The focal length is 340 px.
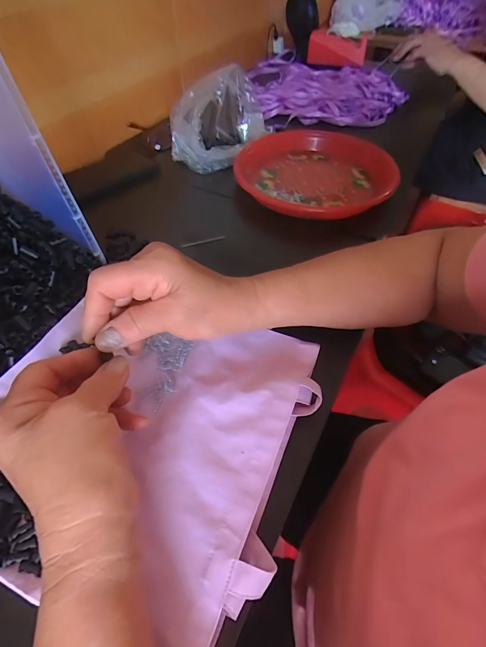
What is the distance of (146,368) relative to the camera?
0.321 meters

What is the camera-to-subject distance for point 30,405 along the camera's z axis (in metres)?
0.190

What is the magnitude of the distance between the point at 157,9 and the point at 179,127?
39.1 cm

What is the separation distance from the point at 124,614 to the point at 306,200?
1.569 feet

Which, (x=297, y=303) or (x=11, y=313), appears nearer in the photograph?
(x=297, y=303)

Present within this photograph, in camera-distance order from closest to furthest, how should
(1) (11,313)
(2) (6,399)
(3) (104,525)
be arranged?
(3) (104,525) → (2) (6,399) → (1) (11,313)

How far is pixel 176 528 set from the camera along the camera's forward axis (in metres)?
0.226

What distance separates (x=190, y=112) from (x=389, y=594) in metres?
0.591

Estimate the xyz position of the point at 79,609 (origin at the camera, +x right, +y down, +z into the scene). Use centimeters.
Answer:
(-7.2, 12.6, 15.0)

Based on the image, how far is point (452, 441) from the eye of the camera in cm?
22.5

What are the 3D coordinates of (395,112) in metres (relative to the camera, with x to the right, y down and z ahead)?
(0.324, -0.450, 0.726)

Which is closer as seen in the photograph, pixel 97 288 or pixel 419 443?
pixel 97 288

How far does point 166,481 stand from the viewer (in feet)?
0.789

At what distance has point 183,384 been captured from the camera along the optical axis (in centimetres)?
29.7

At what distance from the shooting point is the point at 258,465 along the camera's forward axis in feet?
0.812

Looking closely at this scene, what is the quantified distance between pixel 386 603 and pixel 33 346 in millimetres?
333

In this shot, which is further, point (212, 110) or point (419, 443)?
point (212, 110)

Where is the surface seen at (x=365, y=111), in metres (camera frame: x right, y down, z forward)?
(0.242, -0.420, 0.673)

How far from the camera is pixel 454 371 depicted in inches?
24.05

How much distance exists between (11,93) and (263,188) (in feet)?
1.056

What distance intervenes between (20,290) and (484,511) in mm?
414

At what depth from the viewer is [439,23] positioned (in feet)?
4.132

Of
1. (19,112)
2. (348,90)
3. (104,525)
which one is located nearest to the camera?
(104,525)
